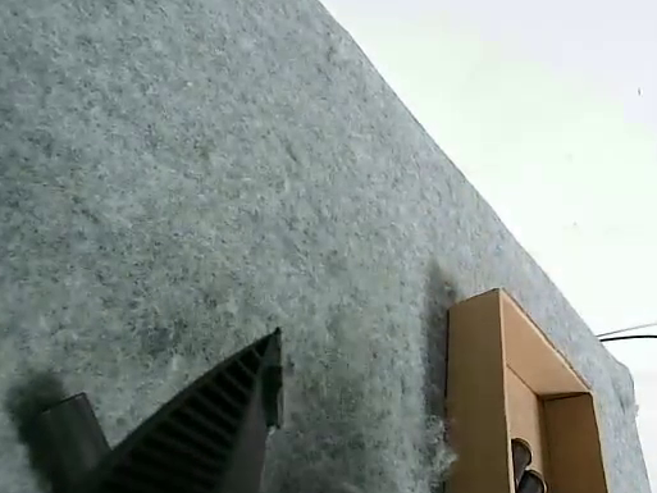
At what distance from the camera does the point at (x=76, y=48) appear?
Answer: 24.3 centimeters.
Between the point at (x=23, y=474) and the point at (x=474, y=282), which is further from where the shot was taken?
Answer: The point at (x=474, y=282).
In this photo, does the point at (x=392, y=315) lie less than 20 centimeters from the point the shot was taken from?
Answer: No.
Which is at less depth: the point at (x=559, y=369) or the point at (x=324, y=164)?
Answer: The point at (x=324, y=164).
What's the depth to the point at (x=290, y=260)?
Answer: 29.5 centimeters.
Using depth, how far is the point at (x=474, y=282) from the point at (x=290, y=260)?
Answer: 23.3 centimeters.
